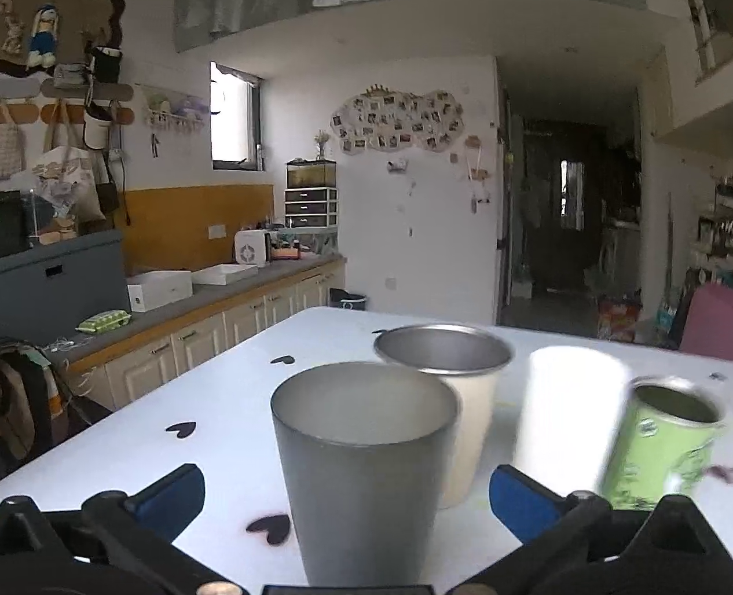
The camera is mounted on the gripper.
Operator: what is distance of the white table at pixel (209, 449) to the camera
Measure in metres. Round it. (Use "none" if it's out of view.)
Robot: Estimated at 0.3 metres.
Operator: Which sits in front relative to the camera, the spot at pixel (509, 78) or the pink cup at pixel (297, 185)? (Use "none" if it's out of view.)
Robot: none
